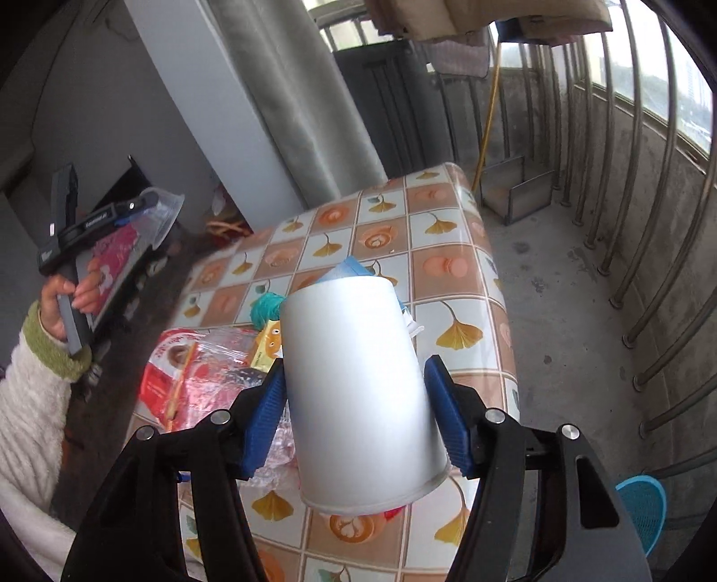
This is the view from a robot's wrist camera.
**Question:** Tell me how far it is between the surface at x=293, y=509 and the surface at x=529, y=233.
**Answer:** 1176 millimeters

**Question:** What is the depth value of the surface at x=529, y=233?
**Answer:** 953 millimeters

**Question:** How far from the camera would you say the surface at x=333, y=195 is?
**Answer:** 883 millimeters

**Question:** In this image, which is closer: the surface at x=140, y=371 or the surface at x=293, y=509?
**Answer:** The surface at x=293, y=509

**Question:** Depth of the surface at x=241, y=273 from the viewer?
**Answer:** 523 millimeters

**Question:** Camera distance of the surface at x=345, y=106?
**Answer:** 694 millimeters

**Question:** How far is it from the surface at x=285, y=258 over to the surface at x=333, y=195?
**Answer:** 466 millimeters

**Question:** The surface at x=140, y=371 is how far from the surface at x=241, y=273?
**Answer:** 1431 millimeters

